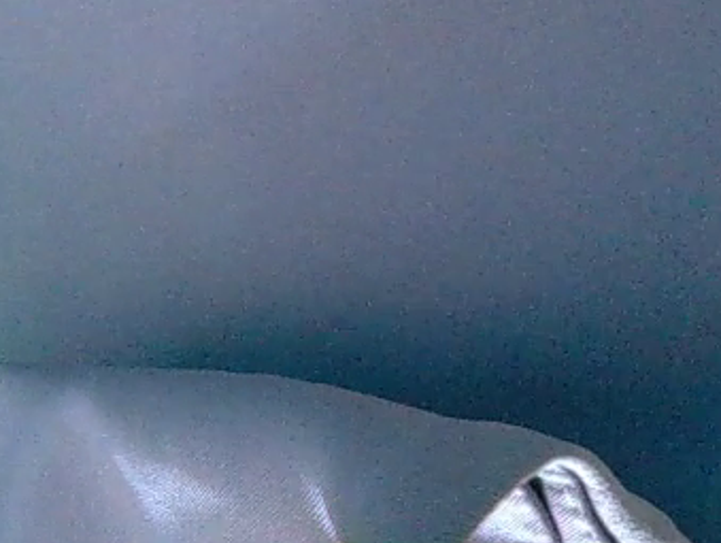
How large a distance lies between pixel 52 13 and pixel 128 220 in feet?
0.253

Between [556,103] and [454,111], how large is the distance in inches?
1.00

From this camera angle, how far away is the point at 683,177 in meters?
0.149

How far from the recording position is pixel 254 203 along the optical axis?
234mm

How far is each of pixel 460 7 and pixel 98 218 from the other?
16.9cm

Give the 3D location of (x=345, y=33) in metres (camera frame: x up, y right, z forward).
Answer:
(0.057, -0.003, 0.199)

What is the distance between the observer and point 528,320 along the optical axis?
175 millimetres

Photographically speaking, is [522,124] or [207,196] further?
[207,196]

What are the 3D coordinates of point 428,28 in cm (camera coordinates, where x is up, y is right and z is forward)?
(5.3, 1.5, 18.2)

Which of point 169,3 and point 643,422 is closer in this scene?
point 643,422

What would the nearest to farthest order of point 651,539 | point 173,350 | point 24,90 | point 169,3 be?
point 651,539 < point 169,3 < point 173,350 < point 24,90

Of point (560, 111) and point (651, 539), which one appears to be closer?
point (651, 539)

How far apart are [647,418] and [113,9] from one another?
0.663ft

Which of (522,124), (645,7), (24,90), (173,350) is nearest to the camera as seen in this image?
(645,7)

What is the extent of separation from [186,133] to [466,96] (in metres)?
0.105

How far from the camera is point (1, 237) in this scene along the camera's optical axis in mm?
353

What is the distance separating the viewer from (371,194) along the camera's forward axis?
202 millimetres

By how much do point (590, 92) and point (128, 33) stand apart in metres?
0.160

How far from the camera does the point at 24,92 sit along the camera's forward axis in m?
0.314

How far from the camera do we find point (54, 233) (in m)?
0.321

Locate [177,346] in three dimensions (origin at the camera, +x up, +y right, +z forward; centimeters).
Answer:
(-2.4, -6.0, 27.5)

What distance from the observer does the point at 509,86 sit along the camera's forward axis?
170 millimetres

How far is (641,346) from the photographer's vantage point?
15.9 cm
